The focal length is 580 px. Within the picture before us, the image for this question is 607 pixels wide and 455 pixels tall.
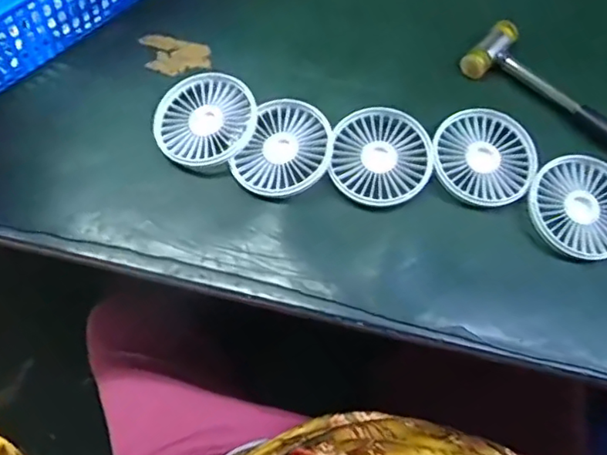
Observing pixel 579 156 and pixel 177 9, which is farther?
pixel 177 9

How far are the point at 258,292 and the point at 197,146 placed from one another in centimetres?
13.6

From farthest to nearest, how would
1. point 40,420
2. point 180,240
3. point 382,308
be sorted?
point 40,420 > point 382,308 > point 180,240

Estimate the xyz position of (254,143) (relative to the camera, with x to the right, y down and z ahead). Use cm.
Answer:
(-4.2, -7.1, 49.1)

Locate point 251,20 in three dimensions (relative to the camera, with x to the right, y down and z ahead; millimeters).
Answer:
(-50, -197, 550)

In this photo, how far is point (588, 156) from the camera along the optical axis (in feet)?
1.631

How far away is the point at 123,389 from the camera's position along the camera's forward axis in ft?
2.015

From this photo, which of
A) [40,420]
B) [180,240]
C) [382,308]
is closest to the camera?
[180,240]

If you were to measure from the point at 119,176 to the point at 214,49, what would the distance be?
0.158 metres

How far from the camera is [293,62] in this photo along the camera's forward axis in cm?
54.7

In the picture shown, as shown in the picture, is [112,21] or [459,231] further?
[112,21]

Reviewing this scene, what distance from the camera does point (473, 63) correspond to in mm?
528

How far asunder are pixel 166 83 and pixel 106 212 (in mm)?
135

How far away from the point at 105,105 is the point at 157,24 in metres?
0.100

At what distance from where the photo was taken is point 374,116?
50.7 centimetres

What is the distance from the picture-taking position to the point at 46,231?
1.536 feet

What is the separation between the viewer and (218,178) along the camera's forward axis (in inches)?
19.01

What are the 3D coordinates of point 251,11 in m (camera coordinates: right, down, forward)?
(-0.049, -0.206, 0.550)

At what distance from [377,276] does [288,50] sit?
9.02 inches

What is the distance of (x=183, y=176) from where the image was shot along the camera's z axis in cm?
48.3

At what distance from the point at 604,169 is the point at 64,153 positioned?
1.516 ft

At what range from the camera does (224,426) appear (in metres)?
0.597
